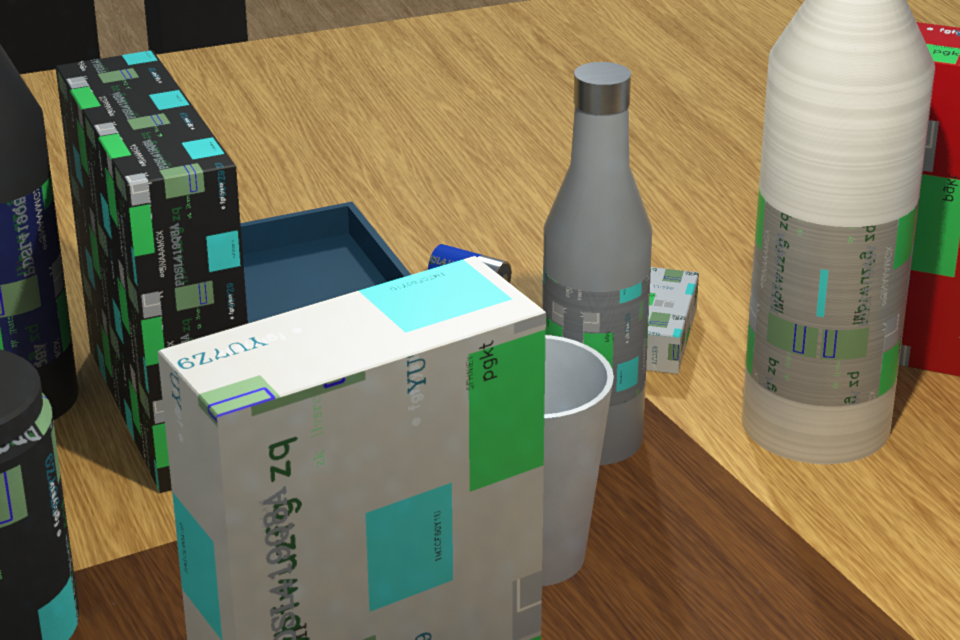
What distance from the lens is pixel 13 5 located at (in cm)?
255.7

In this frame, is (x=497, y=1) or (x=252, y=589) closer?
(x=252, y=589)

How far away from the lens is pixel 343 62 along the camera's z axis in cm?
164.4

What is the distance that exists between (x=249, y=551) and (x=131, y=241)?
27.5 centimetres

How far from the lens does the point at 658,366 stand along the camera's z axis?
1.225 m

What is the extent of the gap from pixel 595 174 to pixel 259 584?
1.097 ft

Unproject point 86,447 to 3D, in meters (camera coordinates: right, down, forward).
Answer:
(-0.231, 0.075, 1.159)

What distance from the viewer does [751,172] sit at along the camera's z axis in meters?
1.465

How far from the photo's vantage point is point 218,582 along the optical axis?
83.5cm

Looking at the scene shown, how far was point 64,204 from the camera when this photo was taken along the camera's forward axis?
4.677 ft

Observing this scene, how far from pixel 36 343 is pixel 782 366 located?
1.414 feet

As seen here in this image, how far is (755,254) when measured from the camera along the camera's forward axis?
3.667 ft

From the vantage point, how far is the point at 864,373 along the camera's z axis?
1113 millimetres

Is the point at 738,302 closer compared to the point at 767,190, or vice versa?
the point at 767,190

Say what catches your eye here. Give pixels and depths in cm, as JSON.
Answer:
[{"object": "box", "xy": [148, 230], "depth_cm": 103.6}]

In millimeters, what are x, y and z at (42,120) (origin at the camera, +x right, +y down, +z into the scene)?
(-246, -112, 1112)

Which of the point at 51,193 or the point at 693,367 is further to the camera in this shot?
the point at 693,367

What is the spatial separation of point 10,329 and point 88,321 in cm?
9.8
